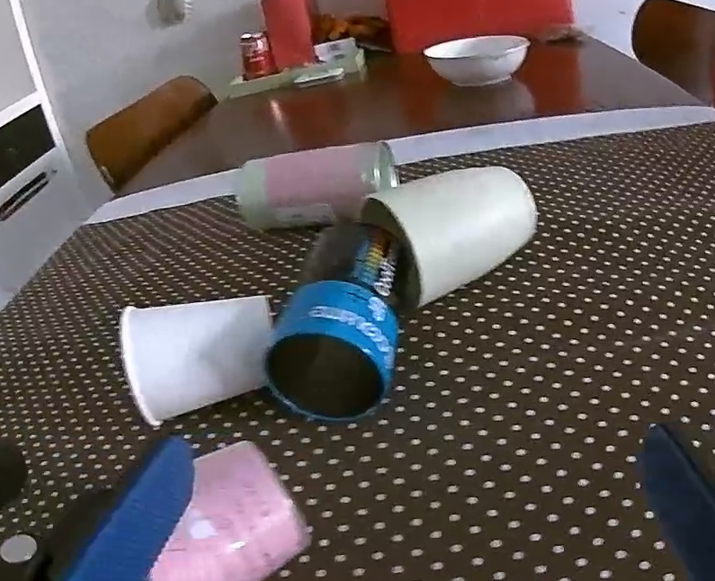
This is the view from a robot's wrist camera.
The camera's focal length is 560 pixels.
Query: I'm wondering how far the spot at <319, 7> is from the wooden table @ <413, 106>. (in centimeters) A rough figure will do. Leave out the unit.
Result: 71
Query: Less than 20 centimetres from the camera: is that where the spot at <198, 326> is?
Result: no
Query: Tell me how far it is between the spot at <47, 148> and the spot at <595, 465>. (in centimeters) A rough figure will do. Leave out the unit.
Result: 172
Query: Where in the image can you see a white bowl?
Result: <474, 58>
